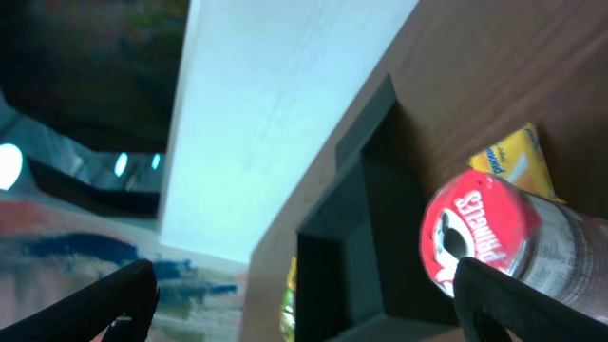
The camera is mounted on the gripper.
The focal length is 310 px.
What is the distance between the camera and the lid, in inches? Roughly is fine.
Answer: 6 inches
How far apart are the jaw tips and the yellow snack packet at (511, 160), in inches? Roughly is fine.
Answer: 9 inches
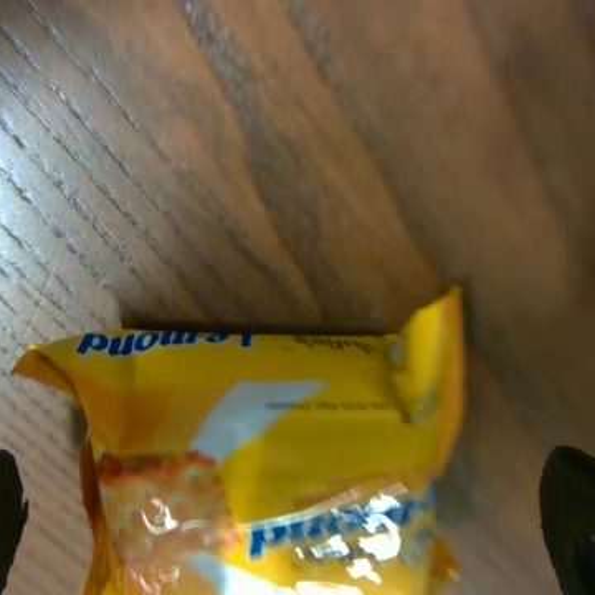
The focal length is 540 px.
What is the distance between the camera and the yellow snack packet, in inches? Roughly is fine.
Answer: 3 inches
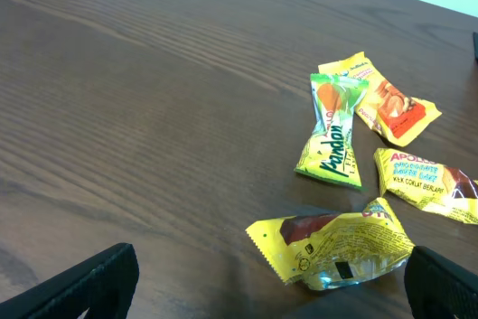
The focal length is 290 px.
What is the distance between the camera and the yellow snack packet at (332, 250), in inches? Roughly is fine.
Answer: 7 inches
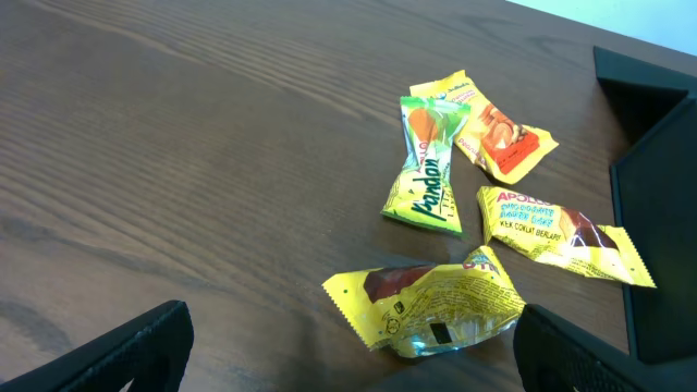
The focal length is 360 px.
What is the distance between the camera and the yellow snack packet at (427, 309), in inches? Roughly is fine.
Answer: 7 inches
